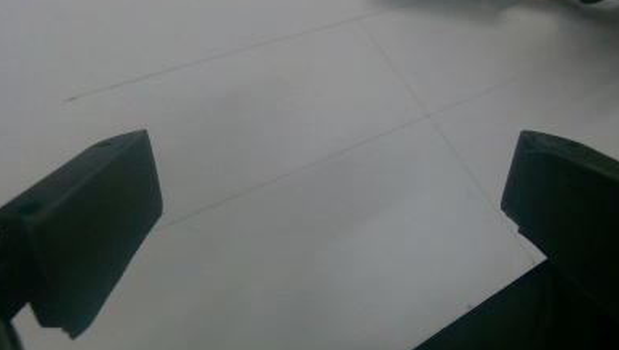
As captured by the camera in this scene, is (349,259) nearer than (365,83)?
Yes

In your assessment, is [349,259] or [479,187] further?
[479,187]

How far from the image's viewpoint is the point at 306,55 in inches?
9.21

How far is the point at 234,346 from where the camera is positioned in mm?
155

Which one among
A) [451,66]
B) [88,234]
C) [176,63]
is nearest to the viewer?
[88,234]

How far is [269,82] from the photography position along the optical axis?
0.721 ft

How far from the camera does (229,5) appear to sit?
242 millimetres

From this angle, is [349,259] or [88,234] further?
[349,259]

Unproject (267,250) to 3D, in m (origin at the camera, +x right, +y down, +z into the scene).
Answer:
(-0.021, 0.038, 0.175)

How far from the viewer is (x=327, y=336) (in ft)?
0.53

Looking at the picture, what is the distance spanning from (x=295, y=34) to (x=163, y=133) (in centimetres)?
11.3

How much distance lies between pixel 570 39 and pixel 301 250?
28.3cm

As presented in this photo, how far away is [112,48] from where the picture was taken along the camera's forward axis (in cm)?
21.2

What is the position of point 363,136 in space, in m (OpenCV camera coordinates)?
(0.033, -0.024, 0.214)

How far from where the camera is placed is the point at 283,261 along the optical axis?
17.4cm

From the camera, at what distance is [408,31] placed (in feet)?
0.85

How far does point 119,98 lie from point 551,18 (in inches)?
13.22

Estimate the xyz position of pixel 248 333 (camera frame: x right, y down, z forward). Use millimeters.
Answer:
(-28, 72, 158)

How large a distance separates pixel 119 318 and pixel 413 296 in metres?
0.14

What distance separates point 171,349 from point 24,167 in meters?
0.12

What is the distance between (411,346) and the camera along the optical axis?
0.17m

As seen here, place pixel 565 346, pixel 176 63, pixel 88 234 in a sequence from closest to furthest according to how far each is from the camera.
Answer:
pixel 88 234, pixel 565 346, pixel 176 63

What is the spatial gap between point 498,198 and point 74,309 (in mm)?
215
